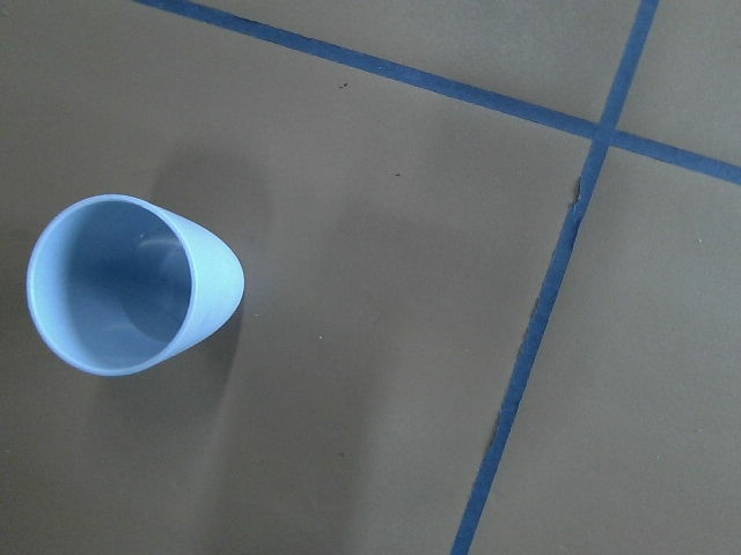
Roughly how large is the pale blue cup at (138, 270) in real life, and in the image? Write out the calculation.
Actual span ≈ 7.9 cm
Edge pixels: (88, 372), (168, 211)
Span in pixels = √((168 − 88)² + (372 − 211)²) = 180 px
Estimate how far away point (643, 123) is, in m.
0.315
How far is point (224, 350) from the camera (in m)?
0.335
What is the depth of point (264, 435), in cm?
33.3
